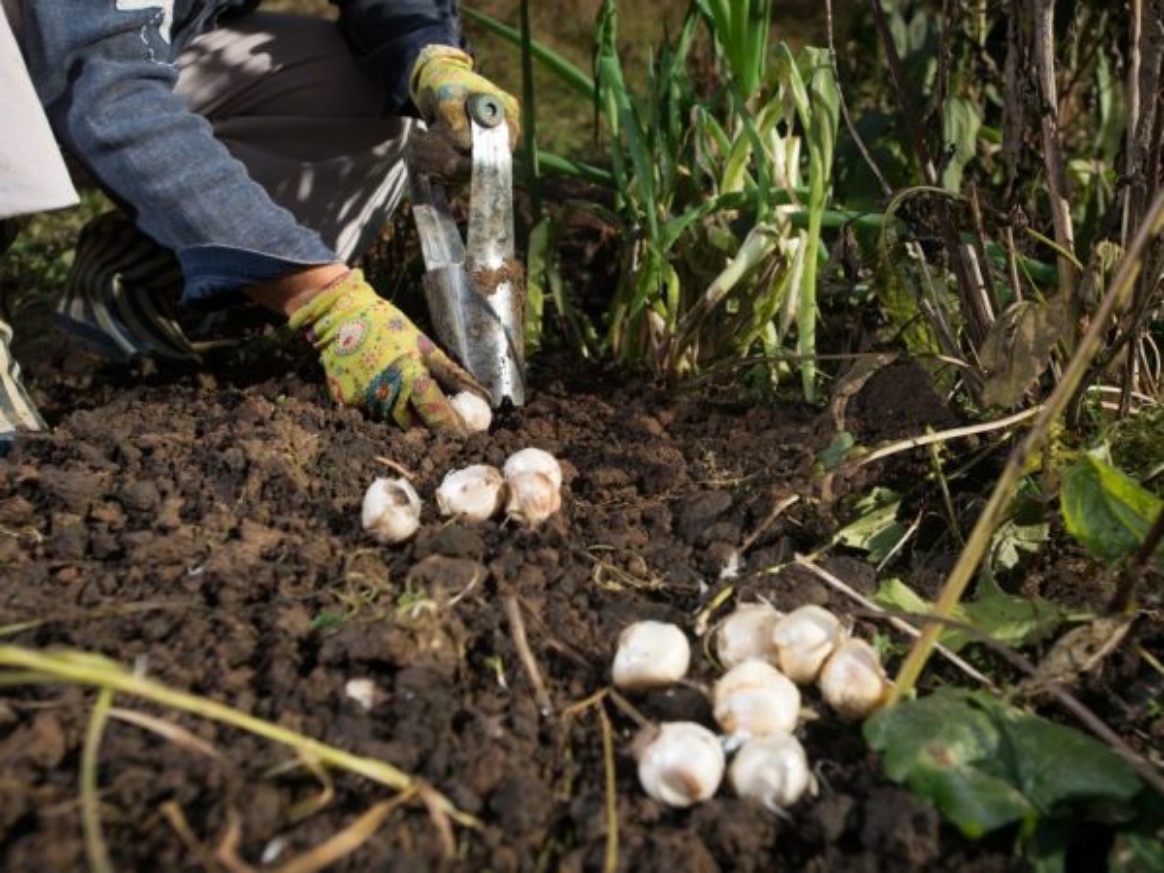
The broad green leaf at pixel (994, 761) appears at a camera distance of 0.796 metres.
The floral gardening glove at pixel (381, 357) sits 1.112 metres from the camera.
Of the twig at pixel (891, 619) and pixel (212, 160), the one in front from the camera's view is the twig at pixel (891, 619).
Taking depth into account, the floral gardening glove at pixel (381, 357) and the twig at pixel (891, 619) are 0.398 metres apart.
The distance separating the broad green leaf at pixel (994, 761) and pixel (643, 563) is roughly 0.238 metres.
As far as I can tell, pixel (643, 563) is 0.954 metres from the camera.
